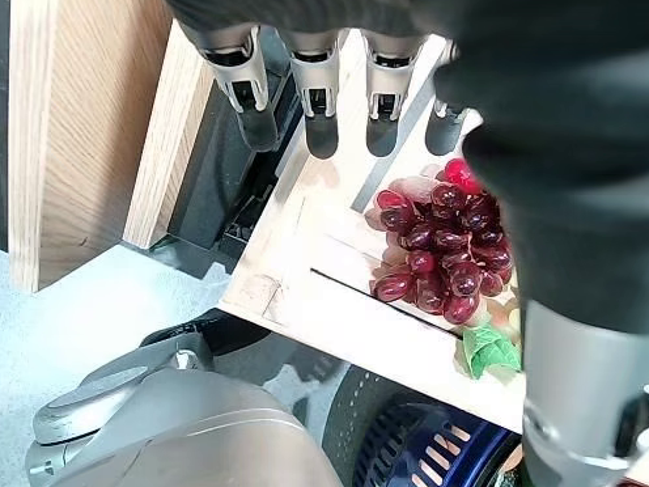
I want to know how far pixel 258,18 is from the camera. Use cm. Write numbers in words. Answer: eight centimetres
Let me know the depth of pixel 208,274. Use cm. Write numbers in words. Answer: seventy-one centimetres
distance camera pixel 381,215
Use cm. Write numbers in words. Answer: thirty-one centimetres
am i right that pixel 546,399 is further from camera than pixel 35,253 Answer: nope
Now determine: pixel 52,242 or pixel 314,51, which is farther from the camera? Answer: pixel 52,242
